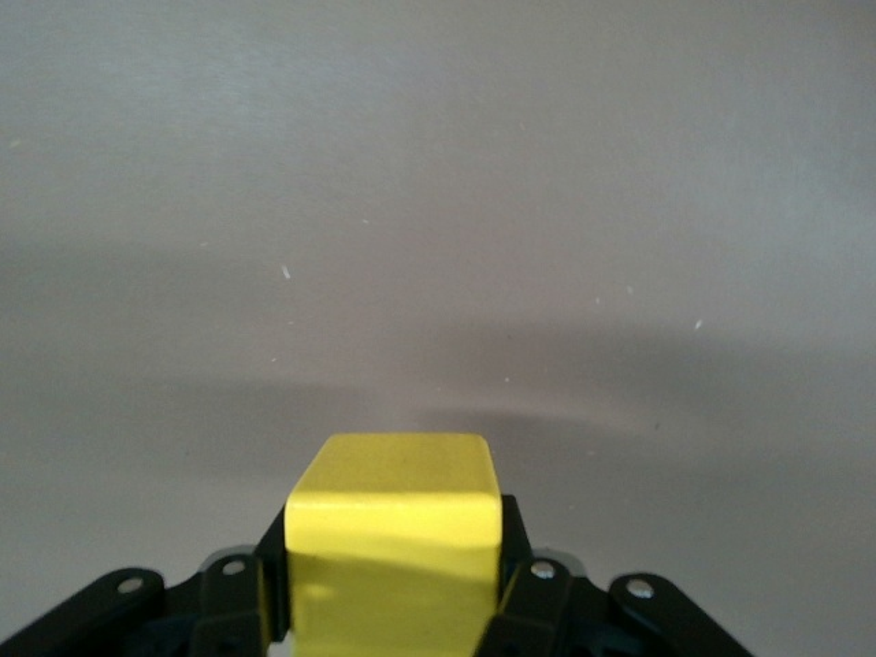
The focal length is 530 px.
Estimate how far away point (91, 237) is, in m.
0.24
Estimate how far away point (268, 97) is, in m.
0.22
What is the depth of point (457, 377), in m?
0.25
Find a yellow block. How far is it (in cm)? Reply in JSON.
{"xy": [393, 513], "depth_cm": 12.0}
